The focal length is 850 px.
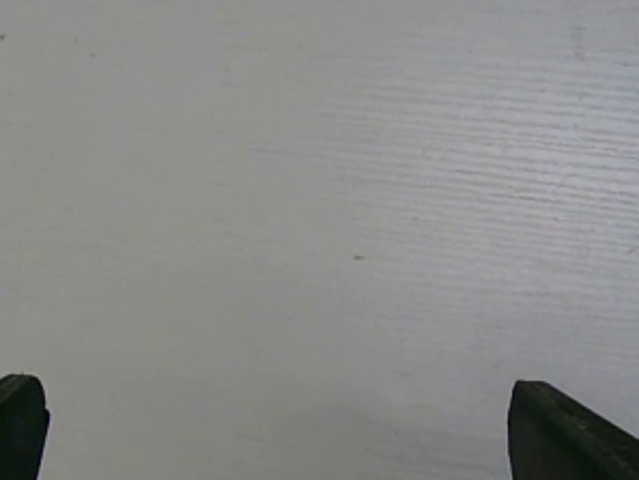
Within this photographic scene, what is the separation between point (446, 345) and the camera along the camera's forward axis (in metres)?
0.31

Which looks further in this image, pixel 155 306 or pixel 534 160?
pixel 155 306

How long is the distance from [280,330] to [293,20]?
0.404 ft

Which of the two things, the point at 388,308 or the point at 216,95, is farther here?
the point at 216,95

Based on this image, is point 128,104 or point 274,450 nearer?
point 274,450

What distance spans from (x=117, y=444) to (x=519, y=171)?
0.617 ft

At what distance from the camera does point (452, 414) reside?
0.30 m

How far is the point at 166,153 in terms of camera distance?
346mm

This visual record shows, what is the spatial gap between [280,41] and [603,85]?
124 mm

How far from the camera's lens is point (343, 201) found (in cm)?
32.6

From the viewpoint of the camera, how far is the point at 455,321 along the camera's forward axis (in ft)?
1.01

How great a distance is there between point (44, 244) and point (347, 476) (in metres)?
0.16

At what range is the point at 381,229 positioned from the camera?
0.32 metres

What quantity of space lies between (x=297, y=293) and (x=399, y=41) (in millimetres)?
104

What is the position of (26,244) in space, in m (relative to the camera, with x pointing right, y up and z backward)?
(-0.124, -0.002, -0.355)

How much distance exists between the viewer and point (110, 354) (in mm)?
338

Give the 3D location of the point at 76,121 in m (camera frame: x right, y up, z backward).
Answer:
(-0.102, 0.050, -0.358)

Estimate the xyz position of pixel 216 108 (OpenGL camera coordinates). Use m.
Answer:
(-0.042, 0.052, -0.344)

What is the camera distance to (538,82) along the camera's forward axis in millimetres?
316

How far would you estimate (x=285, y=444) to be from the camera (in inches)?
12.43

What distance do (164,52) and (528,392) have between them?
25.8 centimetres
